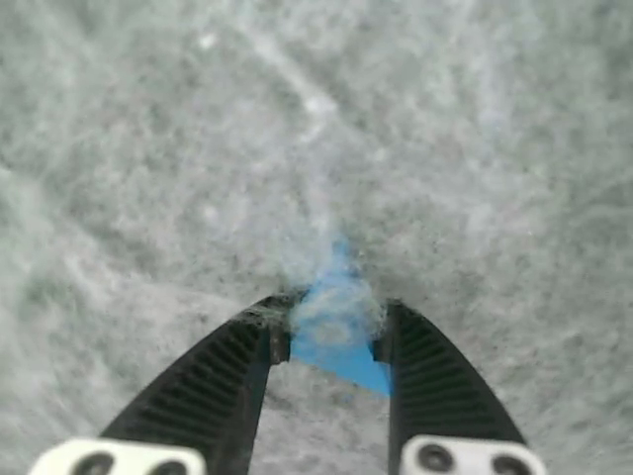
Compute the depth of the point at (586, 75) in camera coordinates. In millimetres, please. 93
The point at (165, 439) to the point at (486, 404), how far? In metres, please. 0.060
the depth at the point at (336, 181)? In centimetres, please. 10.3
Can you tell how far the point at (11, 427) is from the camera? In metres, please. 0.142
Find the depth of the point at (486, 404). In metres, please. 0.088
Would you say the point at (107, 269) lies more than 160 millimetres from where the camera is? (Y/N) N
